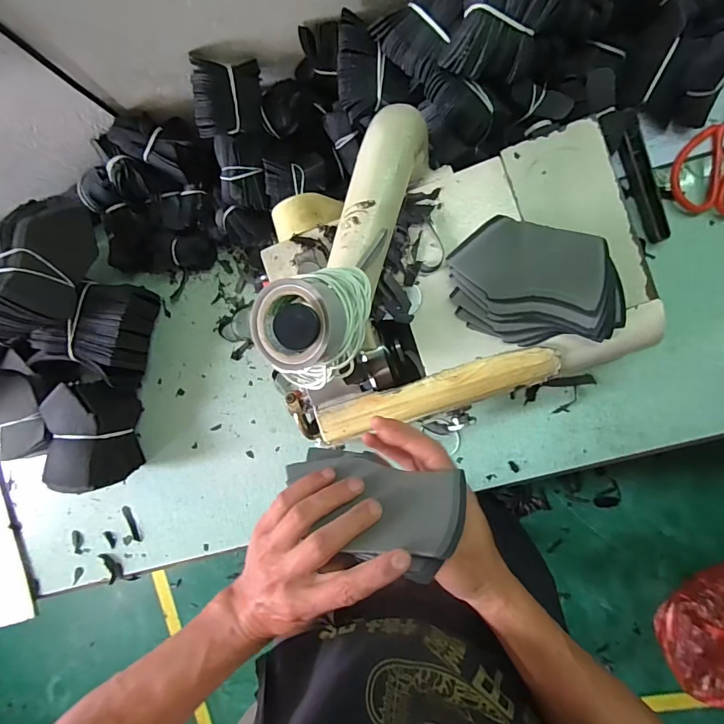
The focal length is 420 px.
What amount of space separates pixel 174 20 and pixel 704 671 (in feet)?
5.46

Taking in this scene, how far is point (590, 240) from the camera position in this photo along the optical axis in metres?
0.37

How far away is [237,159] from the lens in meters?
0.47

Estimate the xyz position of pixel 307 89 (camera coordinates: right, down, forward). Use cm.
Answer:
(-6.2, -30.8, 47.5)

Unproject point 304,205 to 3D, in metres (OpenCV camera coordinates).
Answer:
(-0.057, -0.157, 0.421)

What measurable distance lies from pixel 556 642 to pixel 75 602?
5.304ft

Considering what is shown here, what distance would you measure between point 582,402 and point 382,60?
443mm

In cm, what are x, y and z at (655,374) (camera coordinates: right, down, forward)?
(35.7, 1.6, 51.2)

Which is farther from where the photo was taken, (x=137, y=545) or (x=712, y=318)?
(x=137, y=545)

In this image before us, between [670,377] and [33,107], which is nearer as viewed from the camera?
[33,107]

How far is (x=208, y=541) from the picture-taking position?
0.59 metres

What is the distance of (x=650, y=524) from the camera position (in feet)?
3.83

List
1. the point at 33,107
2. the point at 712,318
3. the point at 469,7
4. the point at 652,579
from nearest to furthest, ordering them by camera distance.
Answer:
the point at 469,7, the point at 33,107, the point at 712,318, the point at 652,579

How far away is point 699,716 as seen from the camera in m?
1.14

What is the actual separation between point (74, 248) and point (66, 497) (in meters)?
0.36

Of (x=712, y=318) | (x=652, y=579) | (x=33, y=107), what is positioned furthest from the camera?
(x=652, y=579)

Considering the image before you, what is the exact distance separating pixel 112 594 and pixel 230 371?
1339mm

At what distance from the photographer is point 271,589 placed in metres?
0.29

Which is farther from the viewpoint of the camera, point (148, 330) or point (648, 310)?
point (148, 330)

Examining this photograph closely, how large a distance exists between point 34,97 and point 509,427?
625mm

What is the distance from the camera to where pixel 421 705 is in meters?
0.28

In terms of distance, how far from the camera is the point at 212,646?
32.3cm

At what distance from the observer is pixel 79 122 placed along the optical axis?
46.5 centimetres
